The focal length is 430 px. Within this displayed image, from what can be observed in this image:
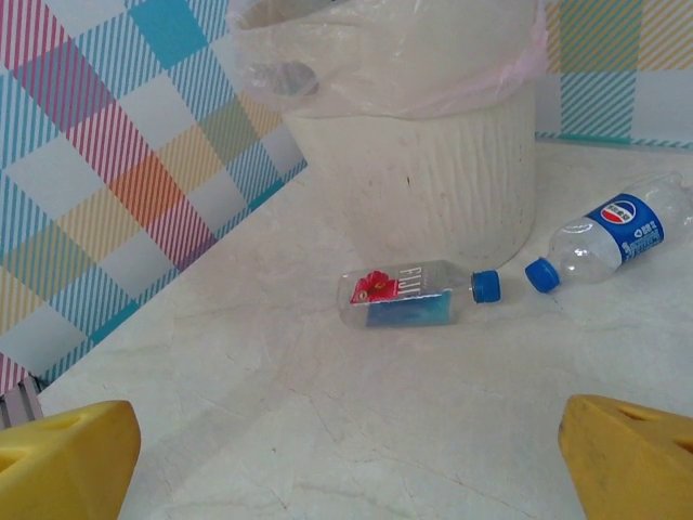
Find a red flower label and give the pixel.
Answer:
(375, 288)

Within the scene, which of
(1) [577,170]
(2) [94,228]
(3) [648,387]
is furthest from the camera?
(2) [94,228]

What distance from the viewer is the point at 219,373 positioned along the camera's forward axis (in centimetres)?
49.7

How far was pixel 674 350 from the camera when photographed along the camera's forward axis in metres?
0.336

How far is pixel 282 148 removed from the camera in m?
0.826

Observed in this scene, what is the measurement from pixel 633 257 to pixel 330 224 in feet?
1.246

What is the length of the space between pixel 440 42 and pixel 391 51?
0.033 meters

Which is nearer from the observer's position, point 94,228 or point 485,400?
point 485,400

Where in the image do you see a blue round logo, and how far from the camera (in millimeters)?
(618,211), 382 millimeters

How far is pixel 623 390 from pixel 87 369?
2.092ft

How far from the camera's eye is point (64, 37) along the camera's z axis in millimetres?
550

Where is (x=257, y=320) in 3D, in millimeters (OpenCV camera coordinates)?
(-107, 74, 540)

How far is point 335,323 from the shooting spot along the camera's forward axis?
19.23 inches

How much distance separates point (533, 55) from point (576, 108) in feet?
1.011

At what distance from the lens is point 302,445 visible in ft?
1.284

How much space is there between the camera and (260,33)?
30.8 centimetres

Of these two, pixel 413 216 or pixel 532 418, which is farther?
pixel 413 216

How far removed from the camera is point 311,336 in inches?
19.14

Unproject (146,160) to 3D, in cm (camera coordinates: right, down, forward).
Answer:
(-30.5, -15.7, 66.2)
